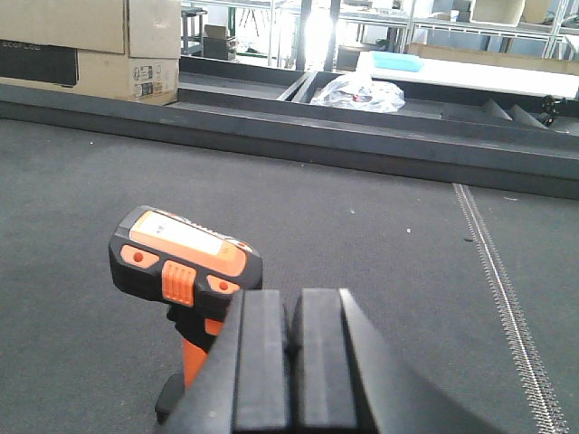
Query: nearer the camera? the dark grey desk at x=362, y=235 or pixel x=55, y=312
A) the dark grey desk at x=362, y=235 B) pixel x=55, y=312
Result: B) pixel x=55, y=312
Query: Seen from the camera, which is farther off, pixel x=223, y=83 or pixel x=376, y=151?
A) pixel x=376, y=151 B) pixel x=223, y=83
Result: B) pixel x=223, y=83
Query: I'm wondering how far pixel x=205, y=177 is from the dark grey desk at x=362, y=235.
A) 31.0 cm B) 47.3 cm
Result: A) 31.0 cm
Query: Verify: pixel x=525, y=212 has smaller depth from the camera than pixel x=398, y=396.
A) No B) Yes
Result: A) No
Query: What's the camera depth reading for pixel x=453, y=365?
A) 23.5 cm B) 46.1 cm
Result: B) 46.1 cm
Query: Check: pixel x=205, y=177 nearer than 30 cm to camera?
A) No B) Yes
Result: A) No
